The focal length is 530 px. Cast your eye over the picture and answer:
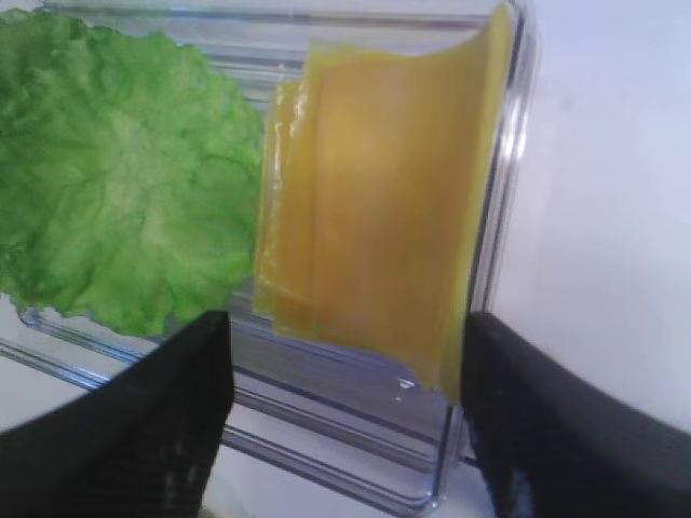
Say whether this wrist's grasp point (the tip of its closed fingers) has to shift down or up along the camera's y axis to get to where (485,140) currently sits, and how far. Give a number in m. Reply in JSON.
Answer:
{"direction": "up", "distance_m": 0.050}

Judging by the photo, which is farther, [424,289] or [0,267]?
[0,267]

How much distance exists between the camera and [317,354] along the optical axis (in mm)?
213

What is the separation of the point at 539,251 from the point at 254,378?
0.123 m

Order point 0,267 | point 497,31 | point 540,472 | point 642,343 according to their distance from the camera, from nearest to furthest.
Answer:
point 540,472, point 497,31, point 642,343, point 0,267

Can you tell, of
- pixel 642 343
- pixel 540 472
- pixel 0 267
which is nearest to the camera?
pixel 540 472

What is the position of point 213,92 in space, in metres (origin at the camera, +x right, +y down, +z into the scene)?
(-0.051, -0.057, 0.199)

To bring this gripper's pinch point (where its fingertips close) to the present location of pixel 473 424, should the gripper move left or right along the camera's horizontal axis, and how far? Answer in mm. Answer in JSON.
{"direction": "right", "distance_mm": 27}

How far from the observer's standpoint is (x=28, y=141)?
200 mm

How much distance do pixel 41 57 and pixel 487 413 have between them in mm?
199

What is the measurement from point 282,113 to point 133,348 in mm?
112

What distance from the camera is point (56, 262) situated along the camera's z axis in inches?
8.44

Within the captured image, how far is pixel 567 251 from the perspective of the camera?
0.184 metres

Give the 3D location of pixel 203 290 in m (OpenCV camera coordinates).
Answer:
(-0.057, 0.019, 0.208)

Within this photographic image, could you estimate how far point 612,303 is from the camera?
180 millimetres

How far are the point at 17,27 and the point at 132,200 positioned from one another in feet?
0.235

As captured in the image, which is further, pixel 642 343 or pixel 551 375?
pixel 642 343

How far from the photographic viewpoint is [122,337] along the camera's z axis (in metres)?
0.217

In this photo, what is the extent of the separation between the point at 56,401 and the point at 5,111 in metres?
0.169

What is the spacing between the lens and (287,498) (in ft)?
0.776

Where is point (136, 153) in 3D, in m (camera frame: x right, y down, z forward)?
(-0.084, -0.035, 0.211)

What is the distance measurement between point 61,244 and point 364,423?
14.3 cm

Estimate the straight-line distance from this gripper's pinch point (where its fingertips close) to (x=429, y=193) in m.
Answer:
0.050

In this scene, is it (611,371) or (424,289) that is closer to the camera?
(424,289)

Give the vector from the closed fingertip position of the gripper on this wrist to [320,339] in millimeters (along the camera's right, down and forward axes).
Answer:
(-9, 9, 62)

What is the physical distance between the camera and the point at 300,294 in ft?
0.599

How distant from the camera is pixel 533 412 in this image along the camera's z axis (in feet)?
0.267
